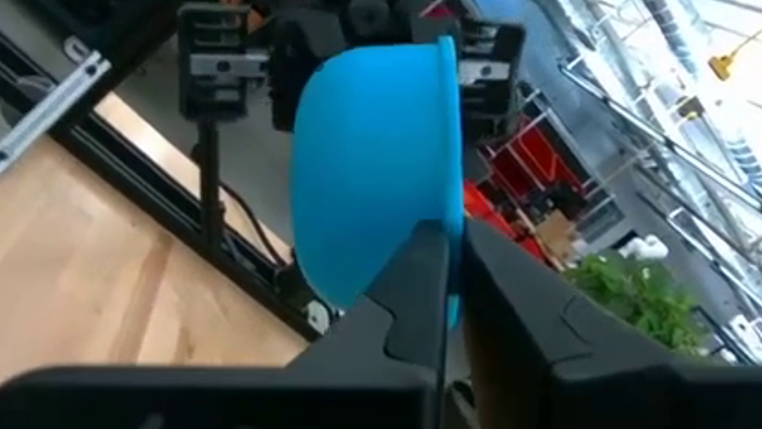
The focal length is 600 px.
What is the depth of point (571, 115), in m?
5.143
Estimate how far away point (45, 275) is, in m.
0.498
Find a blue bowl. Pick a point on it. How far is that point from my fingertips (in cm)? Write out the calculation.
Where the fingertips would meet: pixel (443, 244), depth ~ 10.9 cm
Blue bowl: pixel (376, 129), depth ~ 11.1 cm
Forward = object depth - fingertip depth = 11.1 - 10.9 = 0.2 cm
Right of the fingertips ~ -1.2 cm
Down from the fingertips ~ -2.1 cm
Straight-line distance = sqrt(forward**2 + right**2 + down**2) = sqrt(0.2**2 + (-1.2)**2 + (-2.1)**2) = 2.4 cm
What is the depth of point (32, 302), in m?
0.467
